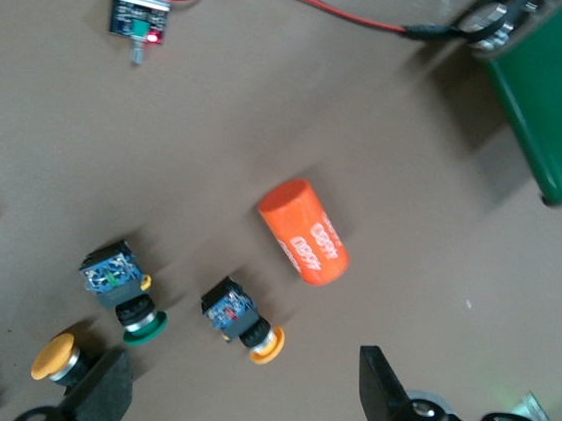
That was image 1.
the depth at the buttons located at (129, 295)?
The distance between the camera and the buttons located at (129, 295) comes out to 297 millimetres.
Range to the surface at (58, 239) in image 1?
The surface at (58, 239) in image 1 sits 296 millimetres from the camera.
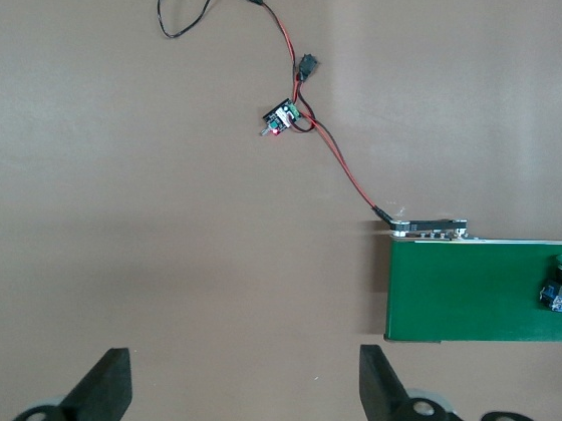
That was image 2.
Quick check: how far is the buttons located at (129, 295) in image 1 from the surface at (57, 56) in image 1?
Straight-line distance, the buttons located at (129, 295) in image 1 to the surface at (57, 56) in image 1: 178 millimetres.
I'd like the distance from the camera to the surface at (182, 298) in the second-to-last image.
The z-distance from the camera to the surface at (182, 298) in the second-to-last image is 343 millimetres.
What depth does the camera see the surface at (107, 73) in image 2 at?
From where the picture was taken, the surface at (107, 73) in image 2 is about 579 millimetres away.
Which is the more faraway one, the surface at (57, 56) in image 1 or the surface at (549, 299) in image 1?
Between the surface at (57, 56) in image 1 and the surface at (549, 299) in image 1, the object deeper in the scene is the surface at (549, 299) in image 1.
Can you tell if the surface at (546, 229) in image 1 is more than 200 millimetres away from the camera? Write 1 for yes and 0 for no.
1
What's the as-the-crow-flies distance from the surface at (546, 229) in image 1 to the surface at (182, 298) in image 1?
The 3D distance between the surface at (546, 229) in image 1 and the surface at (182, 298) in image 1 comes to 399 millimetres.
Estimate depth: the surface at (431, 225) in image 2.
The distance from the camera to the surface at (431, 225) in image 2 is 569 millimetres.
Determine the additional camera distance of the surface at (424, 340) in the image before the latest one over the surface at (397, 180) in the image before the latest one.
The extra depth of the surface at (424, 340) in the image before the latest one over the surface at (397, 180) in the image before the latest one is 77 millimetres.
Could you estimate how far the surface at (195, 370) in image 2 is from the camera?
In camera coordinates, the surface at (195, 370) in image 2 has a depth of 647 millimetres.
